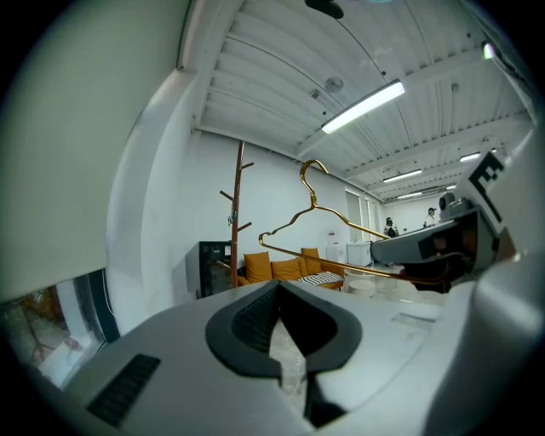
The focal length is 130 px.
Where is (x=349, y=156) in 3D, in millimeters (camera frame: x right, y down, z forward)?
(1807, -1476, 2672)

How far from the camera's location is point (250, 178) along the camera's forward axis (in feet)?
6.75

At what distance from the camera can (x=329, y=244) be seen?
274.1 cm

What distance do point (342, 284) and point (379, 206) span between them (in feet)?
16.87

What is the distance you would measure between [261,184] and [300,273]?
5.407ft

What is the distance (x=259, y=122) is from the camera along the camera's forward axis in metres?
1.84

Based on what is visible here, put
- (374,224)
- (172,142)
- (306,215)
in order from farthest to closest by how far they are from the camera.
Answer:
(374,224), (306,215), (172,142)

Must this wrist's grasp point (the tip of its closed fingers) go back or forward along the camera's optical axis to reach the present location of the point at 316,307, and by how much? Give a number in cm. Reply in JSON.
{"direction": "back", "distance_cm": 4.7}

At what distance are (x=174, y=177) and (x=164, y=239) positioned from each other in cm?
67.1

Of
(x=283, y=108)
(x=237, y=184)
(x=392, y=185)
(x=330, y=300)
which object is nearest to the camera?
(x=330, y=300)

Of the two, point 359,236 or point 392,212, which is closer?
point 359,236

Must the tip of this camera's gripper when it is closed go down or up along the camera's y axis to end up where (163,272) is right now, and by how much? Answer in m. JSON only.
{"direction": "down", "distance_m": 0.418}

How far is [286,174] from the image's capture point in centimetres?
246.6

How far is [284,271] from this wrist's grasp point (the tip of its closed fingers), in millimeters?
1976

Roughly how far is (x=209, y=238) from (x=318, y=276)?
178.7 centimetres

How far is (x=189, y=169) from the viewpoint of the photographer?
1576 millimetres

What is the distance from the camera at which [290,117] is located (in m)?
1.75

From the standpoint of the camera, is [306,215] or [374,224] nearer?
[306,215]

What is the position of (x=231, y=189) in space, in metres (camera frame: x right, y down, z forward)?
(-0.655, -0.425, 1.870)

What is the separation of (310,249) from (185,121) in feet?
8.96

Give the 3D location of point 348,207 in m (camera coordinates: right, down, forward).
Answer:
(2.330, -0.317, 3.707)

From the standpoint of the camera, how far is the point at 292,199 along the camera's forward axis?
243.9 cm

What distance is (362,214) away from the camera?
4280mm

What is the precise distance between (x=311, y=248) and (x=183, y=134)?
274.2 centimetres

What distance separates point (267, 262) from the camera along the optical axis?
1.86m

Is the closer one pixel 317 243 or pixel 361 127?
pixel 361 127

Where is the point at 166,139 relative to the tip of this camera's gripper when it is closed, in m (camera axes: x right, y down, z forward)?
(-0.777, -0.612, 0.561)
